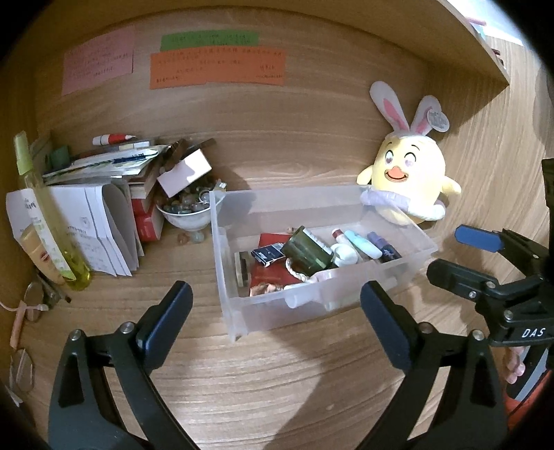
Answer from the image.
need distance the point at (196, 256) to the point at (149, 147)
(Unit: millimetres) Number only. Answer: 159
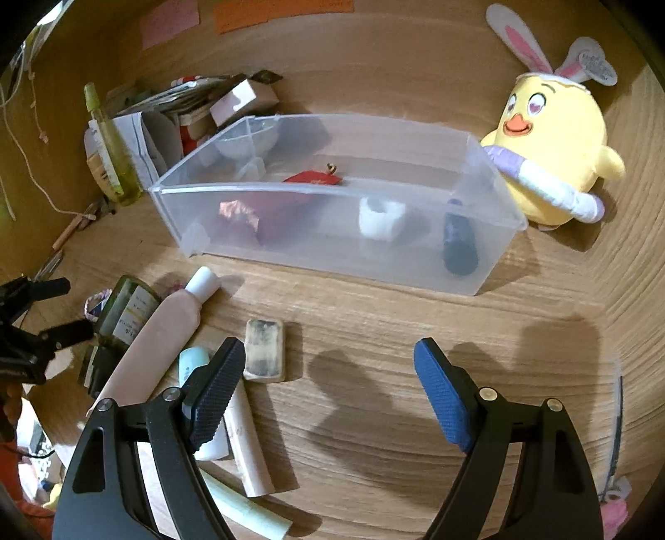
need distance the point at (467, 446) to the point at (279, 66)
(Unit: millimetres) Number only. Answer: 428
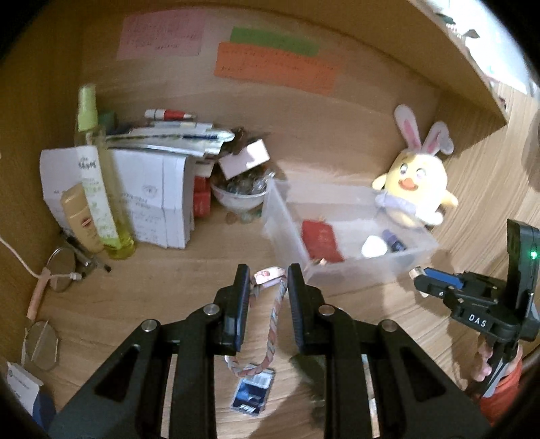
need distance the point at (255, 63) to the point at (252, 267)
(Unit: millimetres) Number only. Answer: 315
